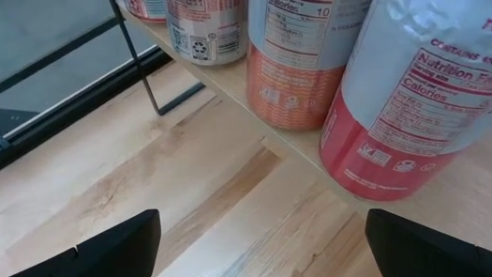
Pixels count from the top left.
What's the fingertip-to-target distance if the target is the can located at <438, 77> in cm? Roughly is fine. Number only.
8

